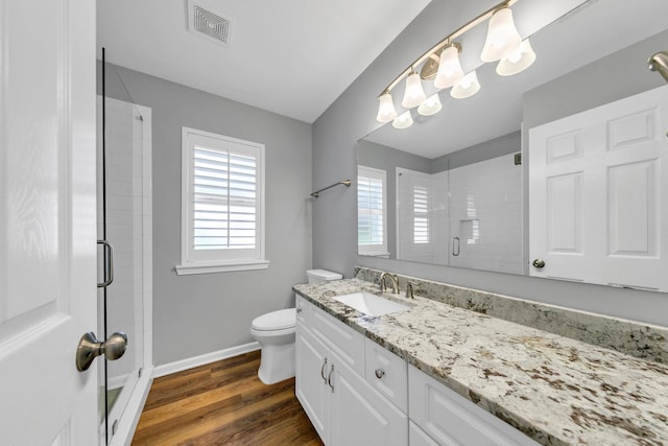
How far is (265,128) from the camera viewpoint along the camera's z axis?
2473mm

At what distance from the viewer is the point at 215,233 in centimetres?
220

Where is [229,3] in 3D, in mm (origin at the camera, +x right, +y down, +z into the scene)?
(-601, -1255, 1392)

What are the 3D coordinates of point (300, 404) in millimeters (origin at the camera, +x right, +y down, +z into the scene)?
(-230, 1231, 1646)

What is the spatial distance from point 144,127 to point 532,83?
2511 mm

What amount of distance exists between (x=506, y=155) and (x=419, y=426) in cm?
109

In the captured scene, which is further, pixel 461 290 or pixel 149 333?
pixel 149 333

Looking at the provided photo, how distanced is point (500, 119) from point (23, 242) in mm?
1461

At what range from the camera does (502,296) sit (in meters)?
1.05

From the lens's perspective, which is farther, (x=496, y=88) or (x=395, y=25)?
(x=395, y=25)

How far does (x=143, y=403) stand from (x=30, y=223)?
76.7 inches

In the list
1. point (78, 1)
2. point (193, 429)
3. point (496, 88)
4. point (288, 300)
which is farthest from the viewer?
point (288, 300)

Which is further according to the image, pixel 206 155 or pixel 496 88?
pixel 206 155

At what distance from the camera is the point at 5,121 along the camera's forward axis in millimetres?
296

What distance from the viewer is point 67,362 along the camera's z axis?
41 centimetres

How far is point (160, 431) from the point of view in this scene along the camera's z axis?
4.65 ft

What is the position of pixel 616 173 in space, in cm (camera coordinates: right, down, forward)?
(89, -15, 77)

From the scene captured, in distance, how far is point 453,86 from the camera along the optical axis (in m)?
1.27

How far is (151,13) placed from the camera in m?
1.44

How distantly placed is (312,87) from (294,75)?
0.20 m

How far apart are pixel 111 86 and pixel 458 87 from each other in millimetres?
1992

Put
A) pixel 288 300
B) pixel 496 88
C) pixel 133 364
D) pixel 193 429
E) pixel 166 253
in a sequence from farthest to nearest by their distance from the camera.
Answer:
pixel 288 300 > pixel 166 253 > pixel 133 364 > pixel 193 429 > pixel 496 88

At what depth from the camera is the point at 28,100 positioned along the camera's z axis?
1.10ft
